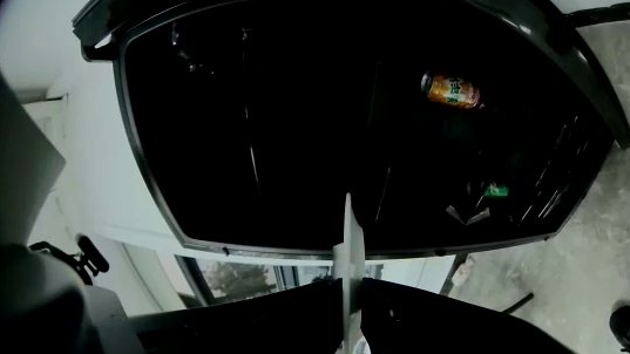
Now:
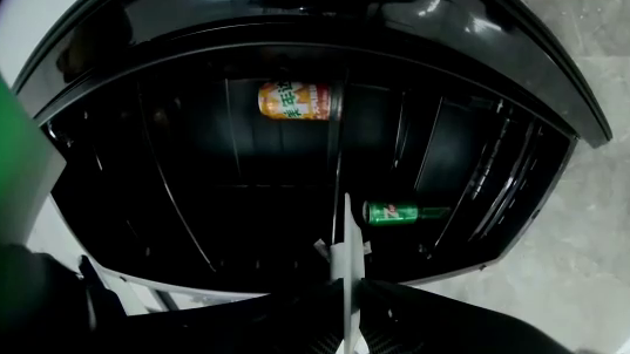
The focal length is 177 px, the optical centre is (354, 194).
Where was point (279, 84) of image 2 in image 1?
[450, 76]
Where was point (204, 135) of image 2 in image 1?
[339, 105]
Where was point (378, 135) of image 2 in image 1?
[472, 128]
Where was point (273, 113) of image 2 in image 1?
[441, 96]
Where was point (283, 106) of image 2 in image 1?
[451, 93]
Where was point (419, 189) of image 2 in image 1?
[507, 173]
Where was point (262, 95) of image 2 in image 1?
[437, 80]
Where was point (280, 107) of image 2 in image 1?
[449, 93]
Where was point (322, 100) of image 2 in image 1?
[475, 95]
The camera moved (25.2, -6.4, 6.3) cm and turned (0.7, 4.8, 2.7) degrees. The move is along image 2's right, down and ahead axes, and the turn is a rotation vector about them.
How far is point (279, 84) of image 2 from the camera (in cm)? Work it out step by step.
In image 1: (450, 76)
Lens distortion: too large to triangulate
Depth by eye ≈ 22.3 cm
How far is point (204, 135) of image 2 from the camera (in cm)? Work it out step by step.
In image 1: (339, 105)
Lens distortion: too large to triangulate
Depth by eye ≈ 30.9 cm
